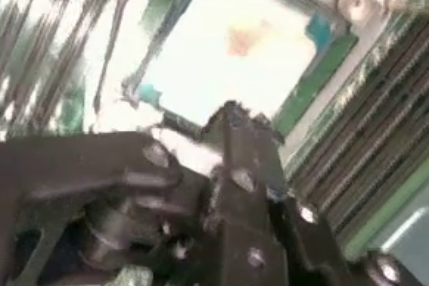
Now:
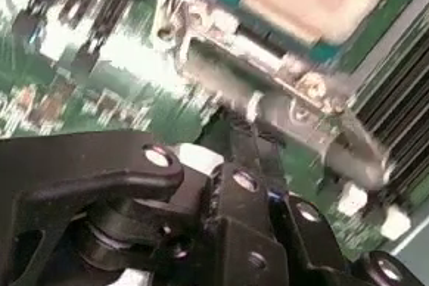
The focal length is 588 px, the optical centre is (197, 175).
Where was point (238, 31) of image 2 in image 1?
[162, 124]
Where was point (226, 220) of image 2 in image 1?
on the gripper
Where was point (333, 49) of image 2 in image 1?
hidden
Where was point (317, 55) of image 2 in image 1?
hidden
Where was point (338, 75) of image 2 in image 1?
hidden
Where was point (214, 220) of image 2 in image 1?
on the gripper
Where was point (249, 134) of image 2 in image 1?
on the gripper
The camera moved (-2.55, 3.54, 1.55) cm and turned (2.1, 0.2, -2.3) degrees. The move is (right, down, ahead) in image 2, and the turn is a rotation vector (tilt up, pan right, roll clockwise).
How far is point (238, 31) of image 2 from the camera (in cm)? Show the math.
Same point in image 1: (162, 124)
Lens distortion: small
Without the rotation = (162, 124) rotated by (-2.1, -0.2, 2.3) degrees = (162, 144)
Disparity in y = 144 - 31 = 113 px
Pixels from centre = 144 - 175 = -31 px
Depth = (focal length * move down - pixels from centre * move ahead) / disparity = (588 * 3.54 - (-31) * 1.55) / 113 = (2081.52 - (-48.05)) / 113 = 2129.57 / 113 = 18.8 cm
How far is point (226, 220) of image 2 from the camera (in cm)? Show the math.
Same point in image 1: it moves with the camera, so can't triangulate
Depth by eye ~ 10.0 cm
